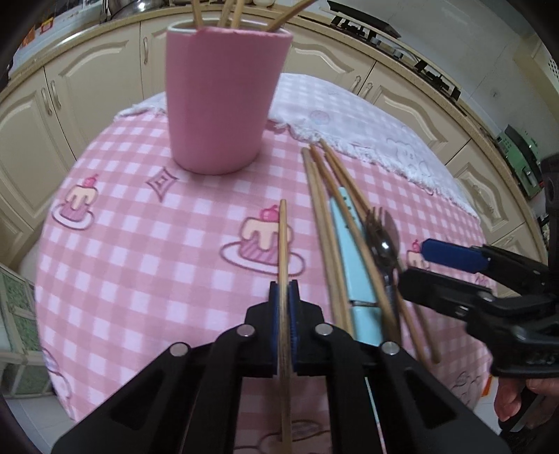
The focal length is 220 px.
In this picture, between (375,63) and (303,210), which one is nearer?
(303,210)

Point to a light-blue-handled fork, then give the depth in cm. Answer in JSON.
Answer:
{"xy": [353, 265], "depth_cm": 14.5}

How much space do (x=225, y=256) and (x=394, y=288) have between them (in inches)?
4.92

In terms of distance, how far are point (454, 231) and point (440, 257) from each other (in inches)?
5.40

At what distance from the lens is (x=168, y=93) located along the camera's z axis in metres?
0.102

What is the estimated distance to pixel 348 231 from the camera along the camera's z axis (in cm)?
15.9

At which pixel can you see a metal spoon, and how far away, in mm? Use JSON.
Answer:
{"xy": [383, 244], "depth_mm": 150}

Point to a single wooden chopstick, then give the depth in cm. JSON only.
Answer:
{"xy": [283, 241], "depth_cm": 14.4}

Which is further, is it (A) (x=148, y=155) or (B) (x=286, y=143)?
(B) (x=286, y=143)

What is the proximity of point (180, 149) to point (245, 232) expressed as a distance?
7.9 centimetres

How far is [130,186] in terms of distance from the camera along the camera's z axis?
0.132m

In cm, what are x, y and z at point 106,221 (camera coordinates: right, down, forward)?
(-12.4, -0.9, 11.5)

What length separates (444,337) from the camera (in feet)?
0.466

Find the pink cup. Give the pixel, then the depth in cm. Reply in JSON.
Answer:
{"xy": [217, 105], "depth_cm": 10.4}

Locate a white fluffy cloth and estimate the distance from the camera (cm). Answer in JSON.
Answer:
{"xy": [349, 112], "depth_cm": 26.7}

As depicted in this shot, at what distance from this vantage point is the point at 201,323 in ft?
0.354

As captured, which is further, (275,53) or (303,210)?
(303,210)

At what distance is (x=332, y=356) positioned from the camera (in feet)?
0.209

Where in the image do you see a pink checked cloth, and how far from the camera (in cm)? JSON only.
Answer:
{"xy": [140, 262], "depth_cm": 11.2}

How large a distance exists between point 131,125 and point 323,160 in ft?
0.663

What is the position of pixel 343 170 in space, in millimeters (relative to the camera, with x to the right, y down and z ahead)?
(58, -59, 190)

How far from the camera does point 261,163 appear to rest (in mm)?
175

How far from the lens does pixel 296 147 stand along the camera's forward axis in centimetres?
19.6
